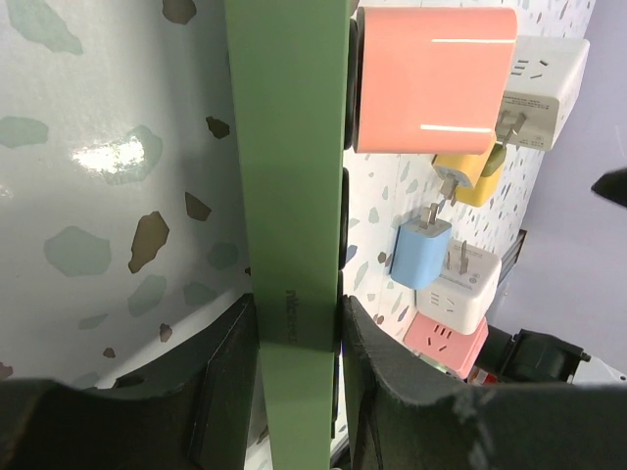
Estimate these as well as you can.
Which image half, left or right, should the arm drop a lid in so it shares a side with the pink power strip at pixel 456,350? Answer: right
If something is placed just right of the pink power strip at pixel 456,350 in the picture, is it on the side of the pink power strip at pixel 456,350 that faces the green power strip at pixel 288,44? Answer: no
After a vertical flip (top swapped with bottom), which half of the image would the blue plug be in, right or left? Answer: right
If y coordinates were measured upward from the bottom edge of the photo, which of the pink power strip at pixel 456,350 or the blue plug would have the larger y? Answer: the blue plug
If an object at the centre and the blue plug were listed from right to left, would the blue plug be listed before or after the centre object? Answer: before
